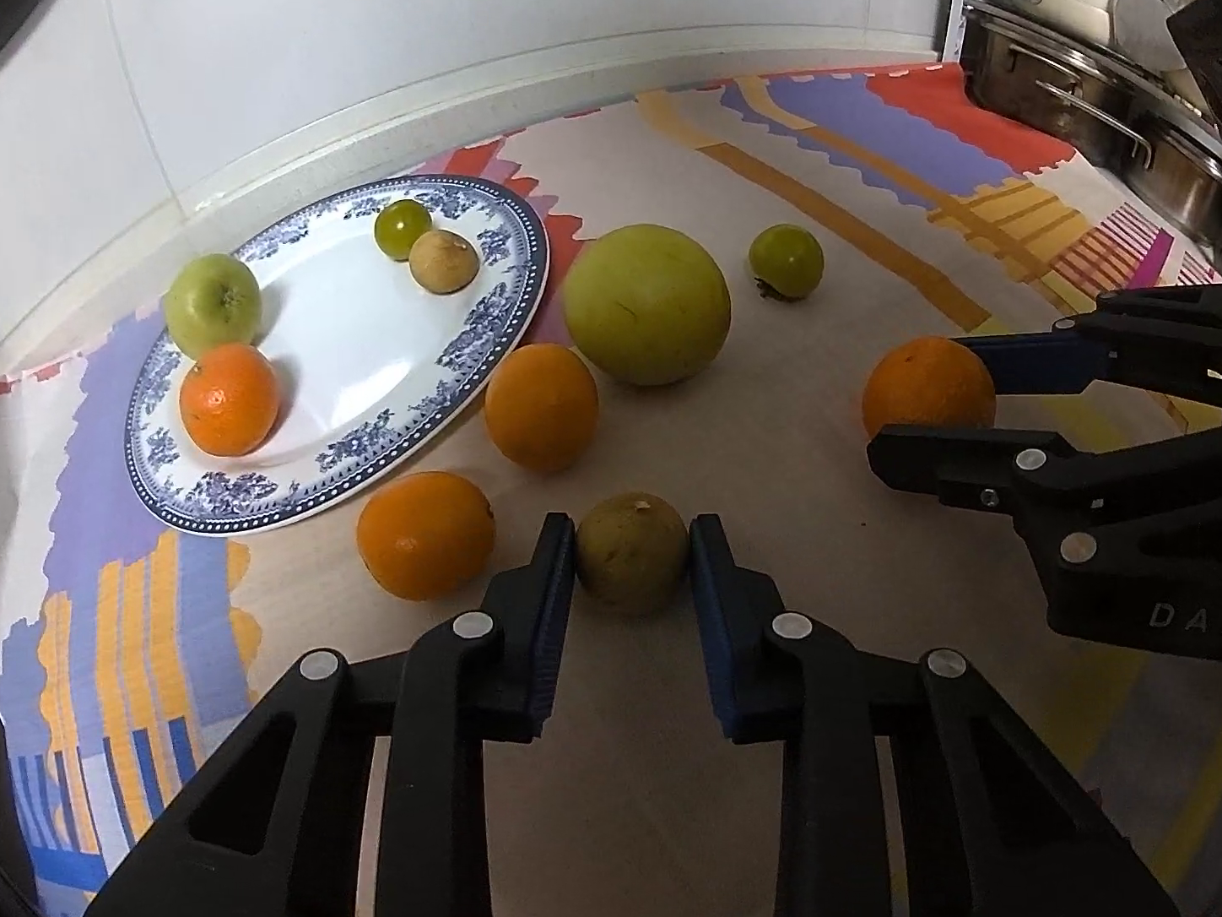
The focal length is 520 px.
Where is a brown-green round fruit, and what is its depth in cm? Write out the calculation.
Position in the image: (635, 538)
Opposite edges: (632, 492), (632, 615)
Span in the image = 615 − 492 = 123 px
Real span ≈ 2.8 cm
Depth = focal length × real span / span in the image = 520 × 2.8 / 123 = 11.8 cm
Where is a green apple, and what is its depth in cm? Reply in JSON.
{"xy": [213, 306], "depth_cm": 16.4}
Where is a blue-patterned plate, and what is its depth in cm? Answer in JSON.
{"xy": [376, 362], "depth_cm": 17.8}
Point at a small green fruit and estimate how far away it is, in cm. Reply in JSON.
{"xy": [785, 252], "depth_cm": 17.9}
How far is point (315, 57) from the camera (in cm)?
20.9
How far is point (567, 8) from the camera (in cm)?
26.6
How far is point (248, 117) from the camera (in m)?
0.209
